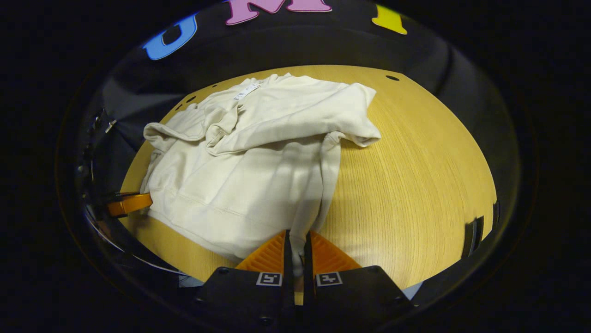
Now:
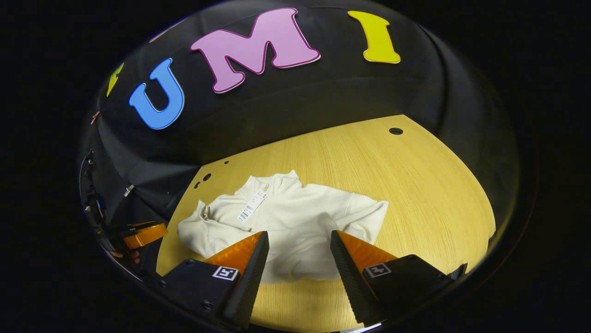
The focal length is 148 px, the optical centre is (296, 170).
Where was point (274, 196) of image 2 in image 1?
[267, 85]
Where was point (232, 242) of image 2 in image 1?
[215, 116]
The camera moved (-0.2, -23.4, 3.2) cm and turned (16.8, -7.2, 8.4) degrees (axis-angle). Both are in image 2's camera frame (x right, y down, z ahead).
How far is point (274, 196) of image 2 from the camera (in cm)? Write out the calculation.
Same point in image 1: (267, 85)
Lens distortion: too large to triangulate
Depth ≈ 40.2 cm
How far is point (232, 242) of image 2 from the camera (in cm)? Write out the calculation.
Same point in image 1: (215, 116)
Lens distortion: too large to triangulate
Depth ≈ 31.3 cm
